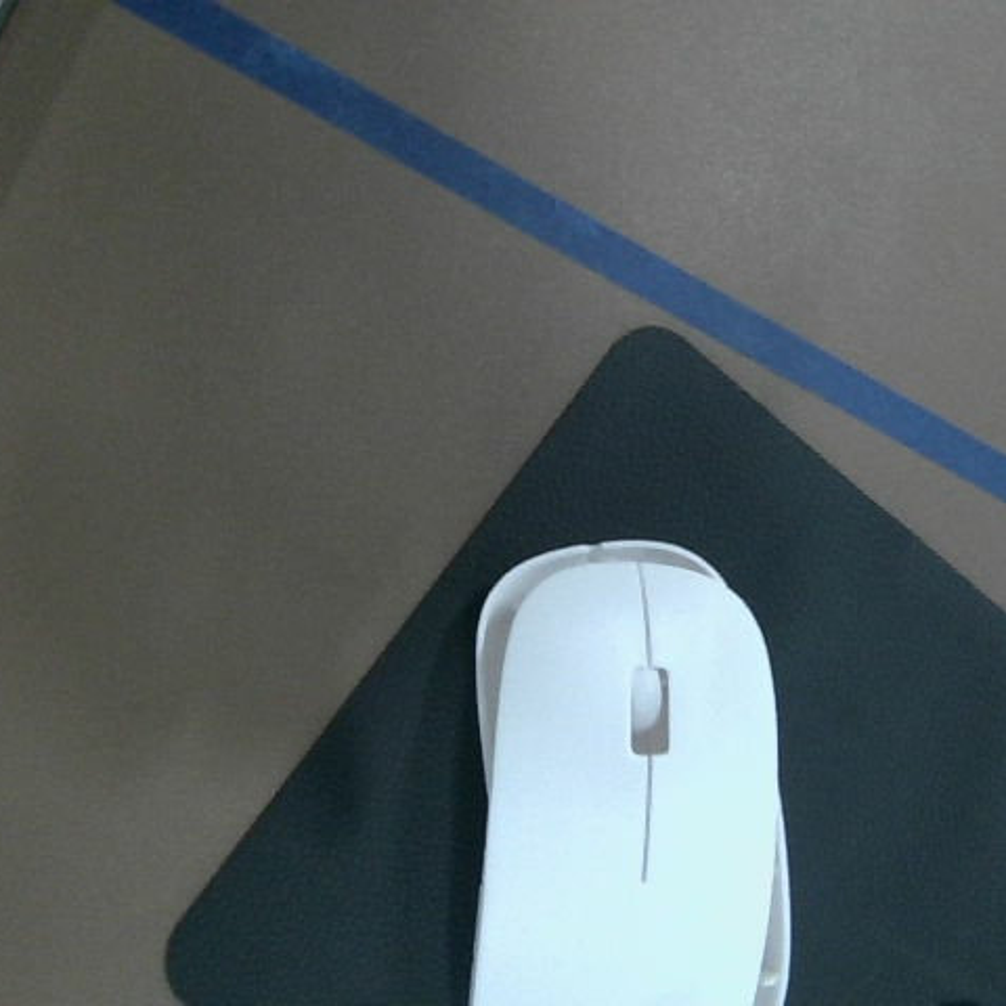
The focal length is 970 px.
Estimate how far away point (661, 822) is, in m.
0.178
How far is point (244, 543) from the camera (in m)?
0.184
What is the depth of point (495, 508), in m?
0.195
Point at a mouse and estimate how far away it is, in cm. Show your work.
Location: (638, 854)
Endpoints: (485, 773), (776, 773)
Size in pixels = 776 − 485 = 291 px
Actual size ≈ 5.5 cm
Depth = focal length × actual size ÷ size in pixels = 970 × 5.5 ÷ 291 = 18.3 cm
